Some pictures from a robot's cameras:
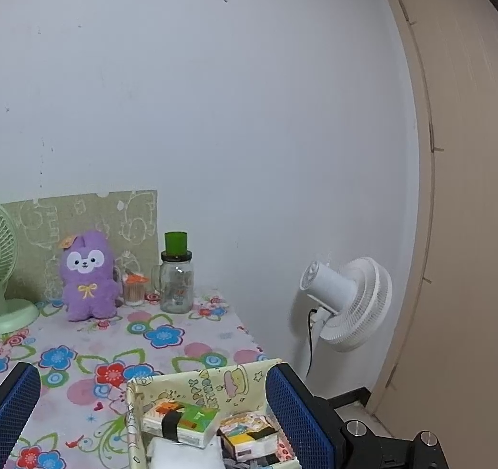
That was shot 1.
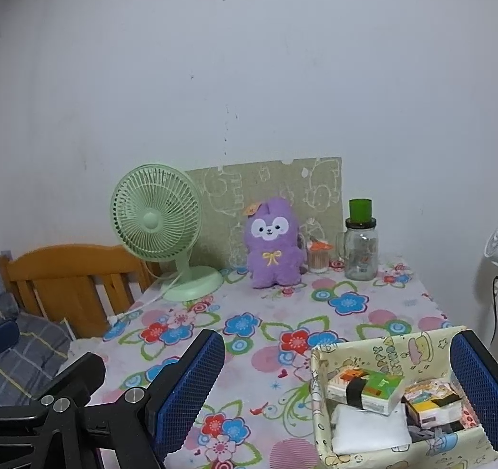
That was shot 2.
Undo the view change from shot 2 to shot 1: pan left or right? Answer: Left
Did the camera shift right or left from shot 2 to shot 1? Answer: Right
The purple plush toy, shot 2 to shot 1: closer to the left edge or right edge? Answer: Left edge
